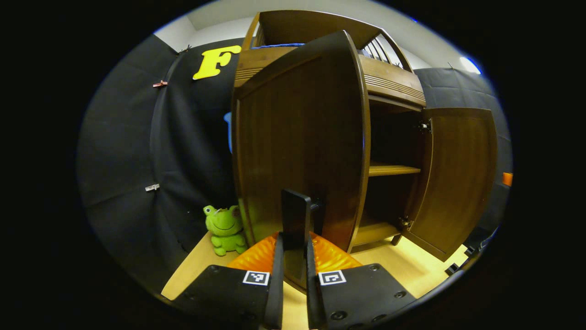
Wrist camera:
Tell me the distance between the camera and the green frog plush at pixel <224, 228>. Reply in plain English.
The green frog plush at pixel <224, 228> lies at roughly 43.5 cm from the camera.
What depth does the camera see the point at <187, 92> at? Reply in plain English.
The point at <187, 92> is at a depth of 58.4 cm.
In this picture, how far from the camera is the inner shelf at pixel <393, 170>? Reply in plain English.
In camera coordinates, the inner shelf at pixel <393, 170> has a depth of 34.3 cm.
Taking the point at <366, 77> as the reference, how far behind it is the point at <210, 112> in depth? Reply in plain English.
The point at <210, 112> sits deeper in the scene than the point at <366, 77>, by 37.2 cm.
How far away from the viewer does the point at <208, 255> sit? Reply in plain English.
The camera sees the point at <208, 255> at a depth of 40.7 cm.
